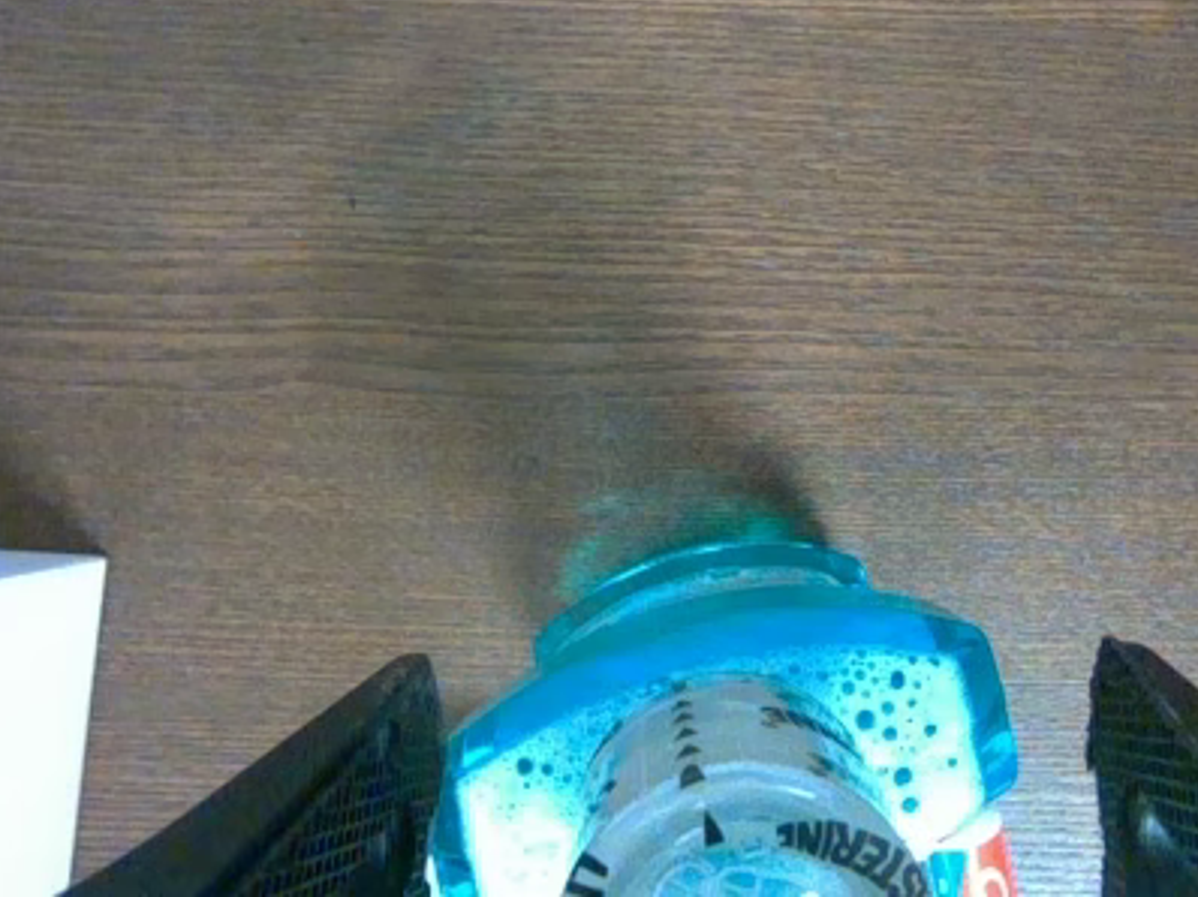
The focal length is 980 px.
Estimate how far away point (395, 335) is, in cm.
25.3
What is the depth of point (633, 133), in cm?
26.1
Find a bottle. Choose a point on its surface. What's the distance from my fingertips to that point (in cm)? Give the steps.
Where the fingertips would meet: pixel (729, 711), depth ≈ 9.5 cm
Bottle: pixel (751, 741), depth ≈ 9.1 cm
Forward = object depth - fingertip depth = 9.1 - 9.5 = -0.4 cm
Right of the fingertips ≈ 0.2 cm
Down from the fingertips ≈ 0.1 cm
Distance = √(forward² + right² + down²) = √((-0.4)² + 0.2² + 0.1²) = 0.5 cm
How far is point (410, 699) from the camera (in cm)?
8.7
